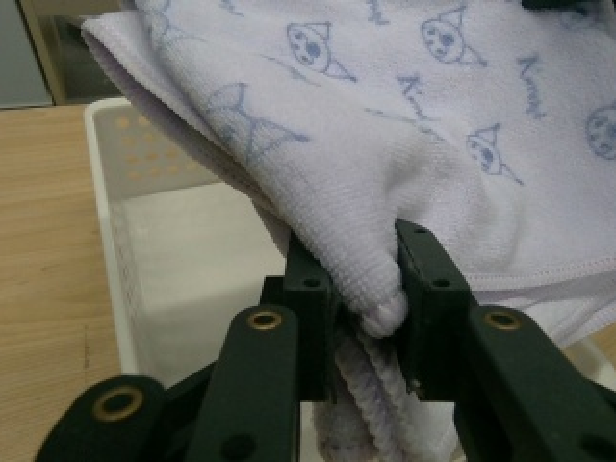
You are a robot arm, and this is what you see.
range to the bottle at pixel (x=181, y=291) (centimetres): not in view
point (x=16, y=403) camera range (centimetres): 22
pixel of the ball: can't see any ball
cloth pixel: (x=443, y=145)
